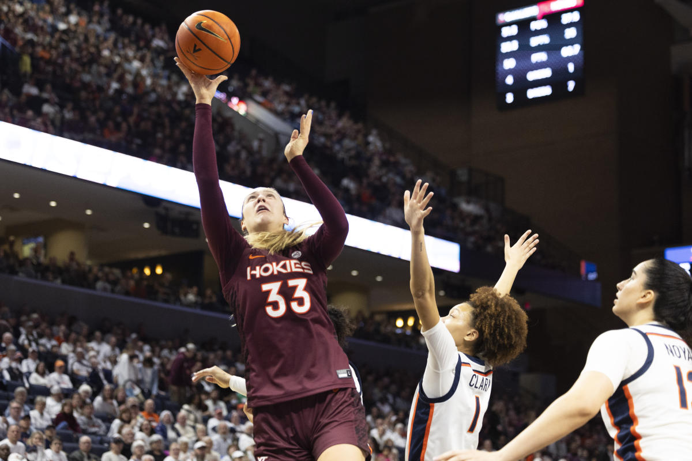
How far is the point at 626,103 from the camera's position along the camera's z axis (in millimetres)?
25656

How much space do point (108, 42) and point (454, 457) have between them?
693 inches

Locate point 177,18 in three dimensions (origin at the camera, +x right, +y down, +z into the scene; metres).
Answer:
(-5.10, -6.41, 25.66)

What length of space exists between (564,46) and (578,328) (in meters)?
9.34

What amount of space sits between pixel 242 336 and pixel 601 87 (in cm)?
2428

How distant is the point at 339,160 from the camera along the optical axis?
2266 cm

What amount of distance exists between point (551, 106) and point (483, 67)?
281 cm

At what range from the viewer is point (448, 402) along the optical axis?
3.62 metres

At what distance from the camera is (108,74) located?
57.4ft

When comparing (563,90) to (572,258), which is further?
(572,258)

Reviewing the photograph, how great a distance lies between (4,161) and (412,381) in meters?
11.4

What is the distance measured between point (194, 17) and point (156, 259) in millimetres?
19356

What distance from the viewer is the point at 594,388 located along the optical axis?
2.44 meters

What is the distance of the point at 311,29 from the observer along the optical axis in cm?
3128

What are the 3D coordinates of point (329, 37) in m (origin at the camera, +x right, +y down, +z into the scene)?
(-0.62, -7.23, 31.80)

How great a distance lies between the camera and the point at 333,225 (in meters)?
3.31

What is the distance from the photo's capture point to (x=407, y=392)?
19766 mm

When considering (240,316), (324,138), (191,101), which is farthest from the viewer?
(324,138)

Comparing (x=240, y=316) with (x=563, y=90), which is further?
(x=563, y=90)

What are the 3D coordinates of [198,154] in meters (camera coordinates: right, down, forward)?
(-0.56, -0.29, 3.24)

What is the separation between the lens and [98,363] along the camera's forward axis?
43.0 ft

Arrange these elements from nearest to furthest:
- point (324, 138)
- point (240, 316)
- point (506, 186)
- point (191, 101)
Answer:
1. point (240, 316)
2. point (191, 101)
3. point (324, 138)
4. point (506, 186)

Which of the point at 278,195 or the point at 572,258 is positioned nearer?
the point at 278,195
